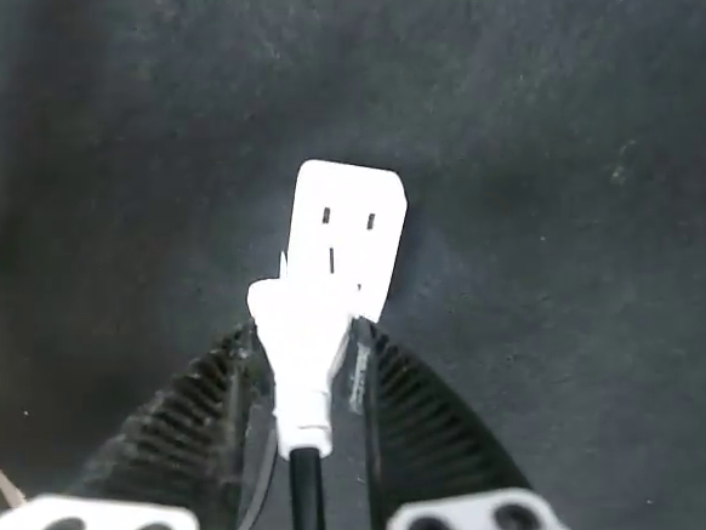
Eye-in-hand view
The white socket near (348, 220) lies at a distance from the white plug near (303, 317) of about 3.7 cm.
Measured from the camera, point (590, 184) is 16.1 cm away.
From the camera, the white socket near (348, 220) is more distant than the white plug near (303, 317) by 2.5 cm.
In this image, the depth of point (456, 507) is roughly 7.7 cm.
